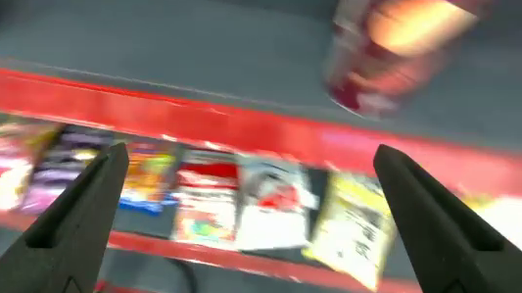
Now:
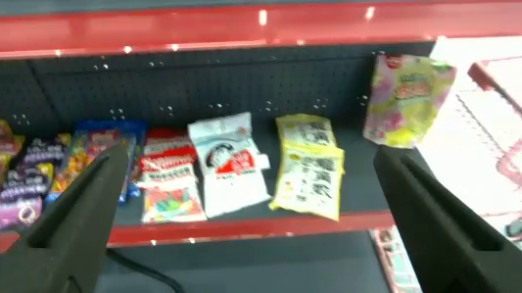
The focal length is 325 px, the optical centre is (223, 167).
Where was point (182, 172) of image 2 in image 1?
[221, 196]
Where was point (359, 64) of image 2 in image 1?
hidden
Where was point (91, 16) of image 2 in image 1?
[167, 104]
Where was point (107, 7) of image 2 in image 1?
[188, 96]
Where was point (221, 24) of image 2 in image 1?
[321, 143]
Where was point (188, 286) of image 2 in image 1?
[201, 277]
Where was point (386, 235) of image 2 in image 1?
hidden
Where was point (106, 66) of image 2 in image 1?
hidden
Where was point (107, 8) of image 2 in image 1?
[188, 98]
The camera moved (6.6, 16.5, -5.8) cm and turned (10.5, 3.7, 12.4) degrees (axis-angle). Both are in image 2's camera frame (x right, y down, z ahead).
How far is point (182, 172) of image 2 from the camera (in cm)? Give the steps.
In image 1: (221, 196)
Lens distortion: small
Corrected for the turn = (221, 196) rotated by (-10.5, -3.7, -12.4) degrees = (213, 259)
Disparity in y = 259 − 172 = 87 px
Pixels from centre = 259 − 167 = 92 px
Depth = (focal length × move down − pixels from centre × move ahead) / disparity = (325 × 16.5 − 92 × (-5.8)) / 87 = (5362.5 − (-533.6)) / 87 = 5896.1 / 87 = 67.8 cm
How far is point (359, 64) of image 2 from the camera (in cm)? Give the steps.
In image 1: hidden, so can't triangulate
Depth ≈ 73.8 cm
